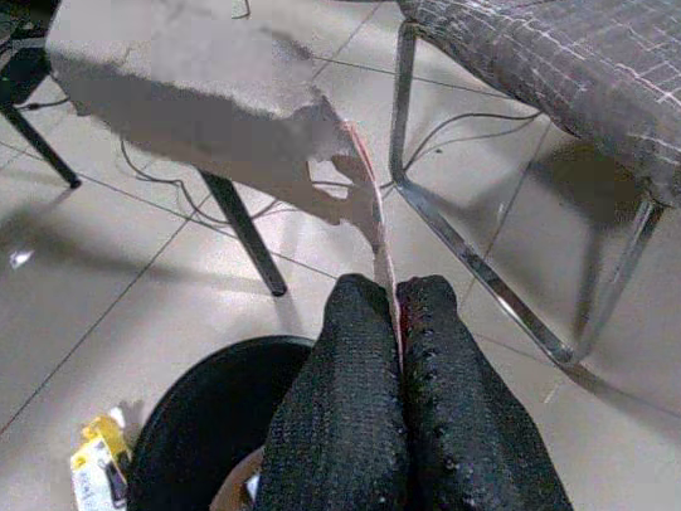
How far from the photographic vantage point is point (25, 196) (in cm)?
112.2

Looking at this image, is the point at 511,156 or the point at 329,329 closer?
the point at 329,329

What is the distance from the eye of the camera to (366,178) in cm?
10.5

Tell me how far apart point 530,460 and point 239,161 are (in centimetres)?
7.9

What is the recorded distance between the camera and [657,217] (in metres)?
0.46

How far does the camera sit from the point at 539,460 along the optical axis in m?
0.06

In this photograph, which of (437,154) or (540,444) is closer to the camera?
(540,444)

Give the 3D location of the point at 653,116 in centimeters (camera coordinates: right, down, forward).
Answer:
(24.8, -11.0, 39.5)

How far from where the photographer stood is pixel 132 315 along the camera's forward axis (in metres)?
0.90

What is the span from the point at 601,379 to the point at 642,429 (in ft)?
0.26

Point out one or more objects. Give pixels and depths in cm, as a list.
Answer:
- torn grey cardboard scrap [208, 97]: 9.9 cm

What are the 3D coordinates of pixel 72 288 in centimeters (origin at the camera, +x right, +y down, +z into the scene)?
(-49.6, 6.3, 95.8)

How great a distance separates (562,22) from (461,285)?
449mm

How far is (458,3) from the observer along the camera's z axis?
21.30 inches

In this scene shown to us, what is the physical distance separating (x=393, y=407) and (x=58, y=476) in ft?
2.84

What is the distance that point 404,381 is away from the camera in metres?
0.07

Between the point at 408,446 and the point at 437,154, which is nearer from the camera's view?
the point at 408,446

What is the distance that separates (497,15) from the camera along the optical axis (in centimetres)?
50.7
